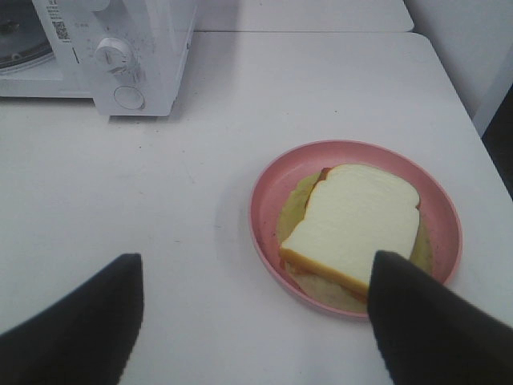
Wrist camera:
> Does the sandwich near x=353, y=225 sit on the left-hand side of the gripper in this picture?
No.
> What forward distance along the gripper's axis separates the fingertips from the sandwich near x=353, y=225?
223 mm.
